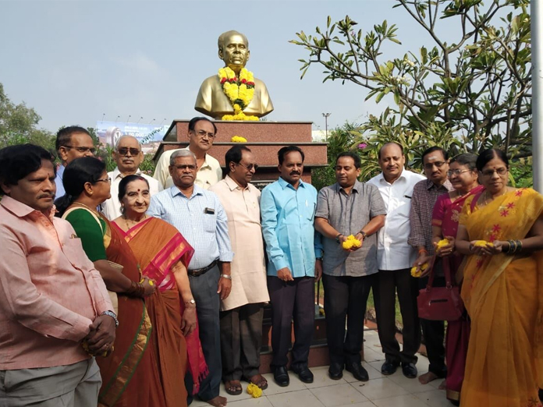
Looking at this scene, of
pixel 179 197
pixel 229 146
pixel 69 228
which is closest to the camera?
pixel 69 228

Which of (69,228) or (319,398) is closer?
(69,228)

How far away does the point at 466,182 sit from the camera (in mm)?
3445

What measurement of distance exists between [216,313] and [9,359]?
1.87m

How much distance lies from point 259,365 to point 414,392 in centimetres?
129

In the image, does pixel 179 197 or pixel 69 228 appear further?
pixel 179 197

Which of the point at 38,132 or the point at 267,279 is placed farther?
the point at 38,132

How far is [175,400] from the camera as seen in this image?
2.68m

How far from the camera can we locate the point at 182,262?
3037mm

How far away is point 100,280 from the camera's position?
1.99 metres

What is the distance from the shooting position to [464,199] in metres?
3.39

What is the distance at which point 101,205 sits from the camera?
3.65 m

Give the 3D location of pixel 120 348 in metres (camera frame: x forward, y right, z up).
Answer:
(2.43, -0.83, -0.80)

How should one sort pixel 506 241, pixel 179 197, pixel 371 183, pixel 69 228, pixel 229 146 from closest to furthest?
1. pixel 69 228
2. pixel 506 241
3. pixel 179 197
4. pixel 371 183
5. pixel 229 146

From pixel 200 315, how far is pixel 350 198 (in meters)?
1.63

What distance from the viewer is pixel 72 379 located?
1.78m

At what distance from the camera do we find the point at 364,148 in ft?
20.6

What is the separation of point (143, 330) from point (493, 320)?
2200 millimetres

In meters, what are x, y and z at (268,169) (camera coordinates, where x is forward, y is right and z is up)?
(5.17, -0.03, 0.40)

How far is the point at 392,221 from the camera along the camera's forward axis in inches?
156

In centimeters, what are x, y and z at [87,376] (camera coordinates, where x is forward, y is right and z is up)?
(188, -78, -74)

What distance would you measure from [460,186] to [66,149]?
3018mm

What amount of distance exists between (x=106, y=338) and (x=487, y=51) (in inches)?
249
